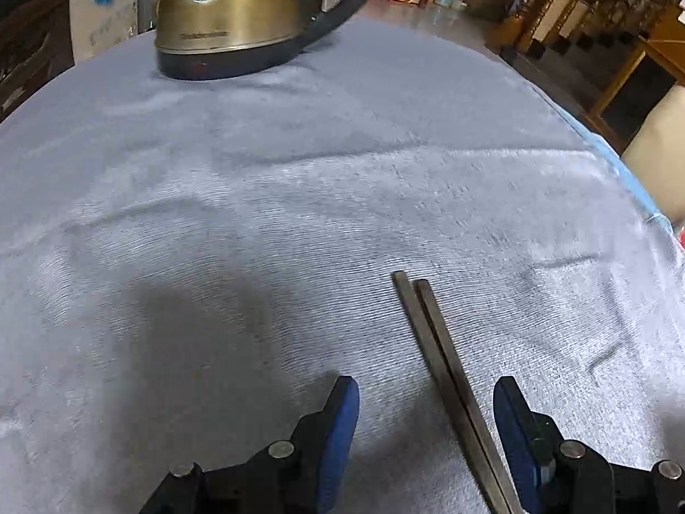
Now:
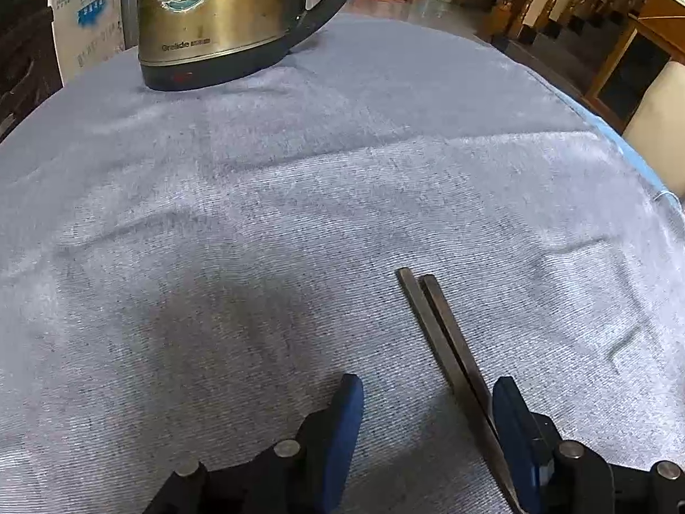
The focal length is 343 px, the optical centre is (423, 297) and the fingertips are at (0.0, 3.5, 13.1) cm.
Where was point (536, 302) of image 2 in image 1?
[523, 312]
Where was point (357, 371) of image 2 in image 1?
[350, 365]
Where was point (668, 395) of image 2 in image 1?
[646, 410]
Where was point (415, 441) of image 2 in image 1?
[401, 435]
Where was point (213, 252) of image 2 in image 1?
[218, 242]
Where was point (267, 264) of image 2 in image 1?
[269, 257]
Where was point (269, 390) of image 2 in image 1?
[265, 378]
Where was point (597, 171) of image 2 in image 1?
[592, 191]
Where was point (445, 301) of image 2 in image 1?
[436, 305]
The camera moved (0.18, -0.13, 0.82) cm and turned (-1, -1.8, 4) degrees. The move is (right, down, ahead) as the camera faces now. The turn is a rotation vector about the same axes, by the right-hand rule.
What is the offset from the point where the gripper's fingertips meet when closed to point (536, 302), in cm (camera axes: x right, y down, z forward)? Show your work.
Same point in image 1: (523, 312)
Lens distortion: small
Corrected for the turn = (523, 312) rotated by (1, 1.8, -4) degrees = (535, 299)
Disparity in y = 299 - 302 = -3 px, too small to triangulate
Depth ≈ 17.2 cm
Right of the camera ≈ 5.9 cm
Down from the camera ≈ 0.3 cm
Offset = (right, down, depth) - fingertips = (5.9, 0.3, 17.2) - (0.0, 3.5, 13.1) = (5.9, -3.2, 4.1) cm
Between the fingers? no
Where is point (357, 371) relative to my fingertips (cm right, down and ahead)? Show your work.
Same point in image 1: (350, 365)
Lens distortion: small
Corrected for the turn = (350, 365) rotated by (1, 1.8, -4) degrees = (366, 363)
Disparity in x = 366 - 357 = 9 px, too small to triangulate
Depth ≈ 13.0 cm
Right of the camera = (x - centre x) · depth / focal length = (357 - 423) · 13.0 / 343 = -2.5 cm
Down from the camera = (y - centre y) · depth / focal length = (371 - 297) · 13.0 / 343 = 2.8 cm
Offset = (right, down, depth) - fingertips = (-2.5, 2.8, 13.0) - (0.0, 3.5, 13.1) = (-2.5, -0.7, -0.1) cm
Between the fingers? maybe
